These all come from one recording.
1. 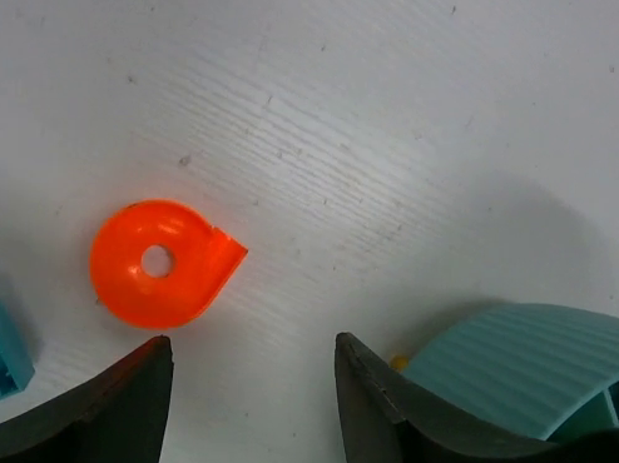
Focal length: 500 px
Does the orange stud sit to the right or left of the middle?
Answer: left
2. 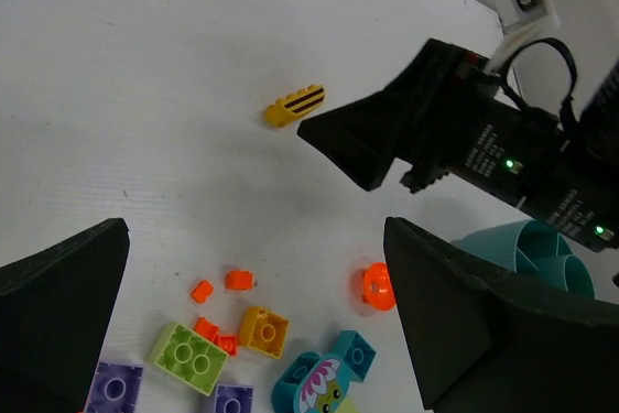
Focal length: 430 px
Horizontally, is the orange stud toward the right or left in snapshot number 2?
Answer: left
